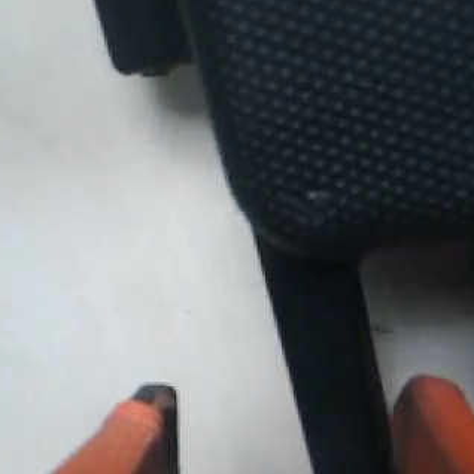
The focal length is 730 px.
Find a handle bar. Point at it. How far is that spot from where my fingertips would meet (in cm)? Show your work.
Where the fingertips would meet: at (292, 436), depth ≈ 12.0 cm
Handle bar: at (313, 318), depth ≈ 11.8 cm
Ahead = object depth - fingertip depth = 11.8 - 12.0 = -0.2 cm
Right of the fingertips ≈ 0.3 cm
Down from the fingertips ≈ -2.0 cm
Total distance = √(ahead² + right² + down²) = √((-0.2)² + 0.3² + (-2.0)²) = 2.0 cm
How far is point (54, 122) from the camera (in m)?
0.151
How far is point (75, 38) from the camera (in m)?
0.145
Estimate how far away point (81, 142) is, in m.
0.152
